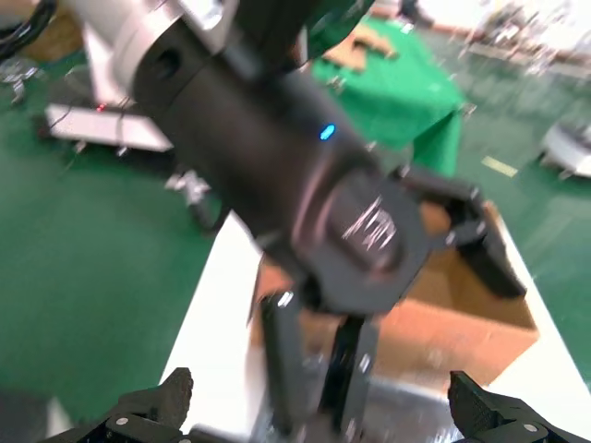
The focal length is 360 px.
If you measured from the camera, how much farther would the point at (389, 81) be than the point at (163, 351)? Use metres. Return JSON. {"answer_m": 0.2}
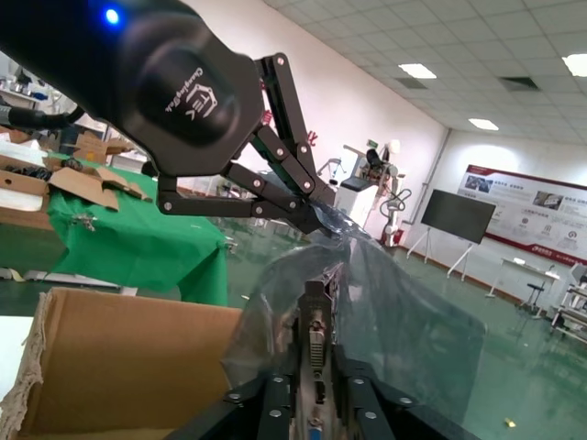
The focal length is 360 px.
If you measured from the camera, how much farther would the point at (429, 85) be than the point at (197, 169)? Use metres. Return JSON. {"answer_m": 6.3}
